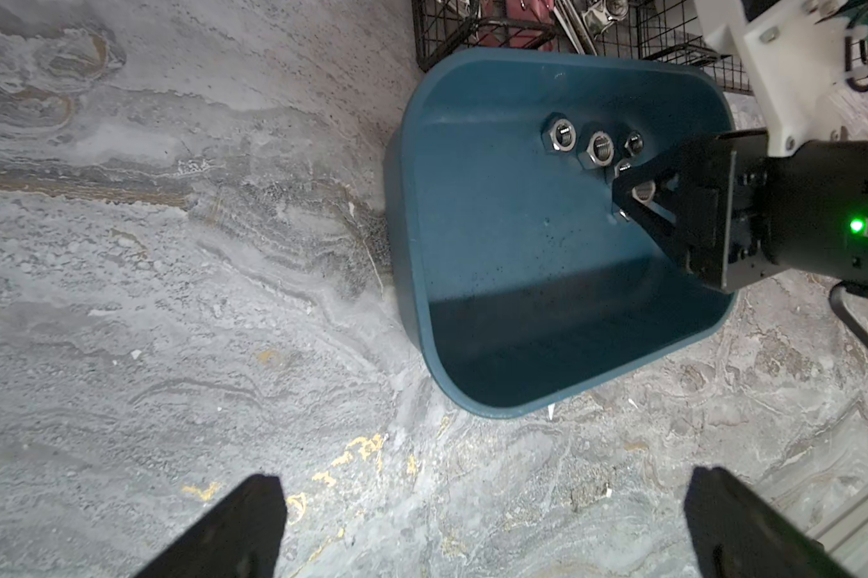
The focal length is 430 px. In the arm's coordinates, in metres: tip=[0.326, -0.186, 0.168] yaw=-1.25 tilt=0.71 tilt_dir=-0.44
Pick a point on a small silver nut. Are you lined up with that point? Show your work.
Small silver nut: pixel (558, 134)
Going straight down, the gripper lands at: (338, 349)
Error right in the image ≈ 0.138 m
Error up in the image ≈ 0.121 m
Image right, in the arm's axes = (cos(yaw), sin(yaw)) = (cos(-1.25), sin(-1.25)) = (0.315, -0.949)
Image up, in the arm's axes = (-sin(yaw), cos(yaw)) = (0.949, 0.315)
Move = error right * image right + error up * image up = 0.138 * (0.315, -0.949) + 0.121 * (0.949, 0.315) = (0.158, -0.093) m
New position = tip + move = (0.326, -0.186) + (0.158, -0.093) = (0.484, -0.279) m
Distance to move = sqrt(0.158^2 + (-0.093)^2) = 0.183 m
Lined up (within 0.02 m)? 0.183 >= 0.02, so no
